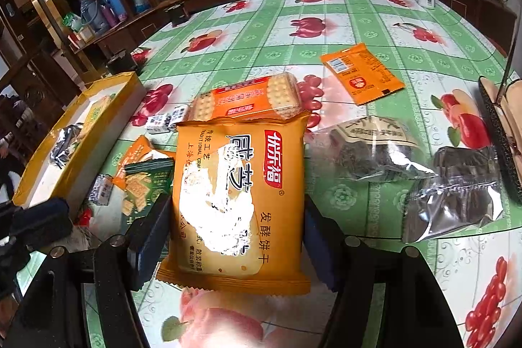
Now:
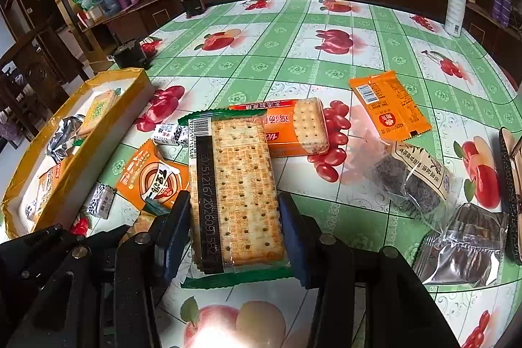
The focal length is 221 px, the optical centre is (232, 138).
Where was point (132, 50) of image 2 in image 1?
[123, 58]
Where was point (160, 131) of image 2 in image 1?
[152, 121]
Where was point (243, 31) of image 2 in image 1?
[223, 31]
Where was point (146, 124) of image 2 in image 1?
[140, 119]
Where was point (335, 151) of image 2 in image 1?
[310, 115]
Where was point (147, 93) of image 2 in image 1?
[139, 94]
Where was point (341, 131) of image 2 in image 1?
[315, 99]
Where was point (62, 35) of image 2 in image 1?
[56, 57]
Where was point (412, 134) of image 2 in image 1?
[384, 92]
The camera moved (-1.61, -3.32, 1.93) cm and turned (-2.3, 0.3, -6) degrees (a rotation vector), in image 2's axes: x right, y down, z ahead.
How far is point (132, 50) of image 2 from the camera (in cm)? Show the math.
In image 1: (123, 58)
Lens distortion: too large to triangulate
Estimated depth ≈ 35.3 cm
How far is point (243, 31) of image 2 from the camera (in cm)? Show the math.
In image 1: (223, 31)
Lens distortion: too large to triangulate
Estimated depth ≈ 38.9 cm
